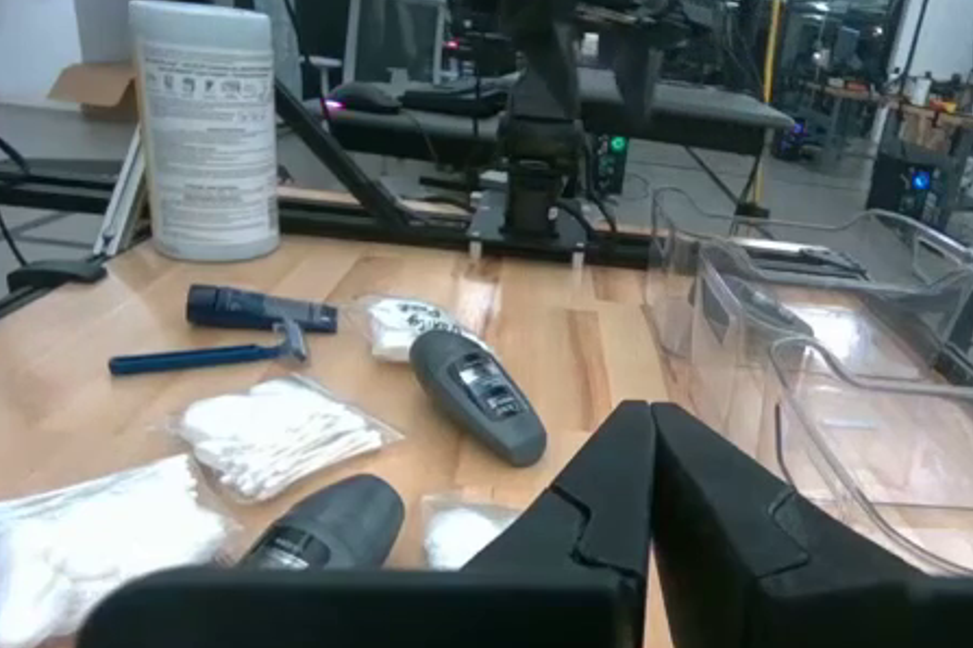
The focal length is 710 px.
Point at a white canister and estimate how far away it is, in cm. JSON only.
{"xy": [203, 51], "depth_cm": 55.9}
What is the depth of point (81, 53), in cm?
497.6
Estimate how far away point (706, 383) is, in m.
0.489
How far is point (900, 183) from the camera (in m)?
5.175
